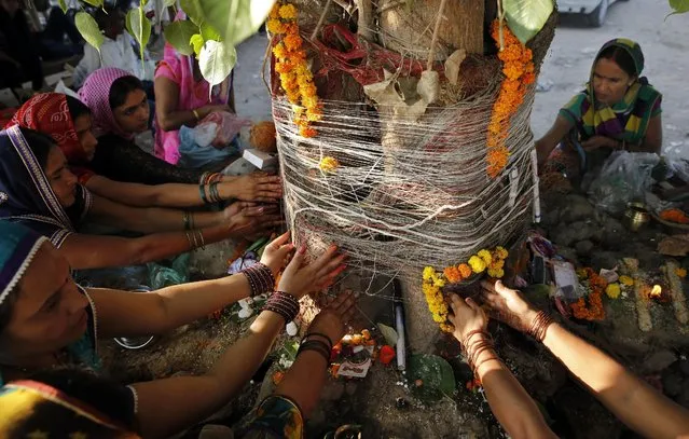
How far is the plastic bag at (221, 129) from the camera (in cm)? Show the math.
Endpoints: (195, 126), (248, 126)
True size ~ 34.8 cm
Size in the image = 248 - 195 = 53 px
Focal length ~ 490 px
Depth = focal length * true size / size in the image = 490 * 34.8 / 53 = 321.7 cm
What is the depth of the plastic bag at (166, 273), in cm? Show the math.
Endpoints: (148, 276), (189, 266)
True size ~ 24.0 cm
Size in the image = sqrt((189 - 148)**2 + (276 - 266)**2) = 42 px
Depth = focal length * true size / size in the image = 490 * 24.0 / 42 = 280.0 cm
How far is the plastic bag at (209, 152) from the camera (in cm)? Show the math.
Endpoints: (179, 140), (240, 152)
True size ~ 40.1 cm
Size in the image = sqrt((240 - 179)**2 + (152 - 140)**2) = 62 px
Depth = focal length * true size / size in the image = 490 * 40.1 / 62 = 316.9 cm
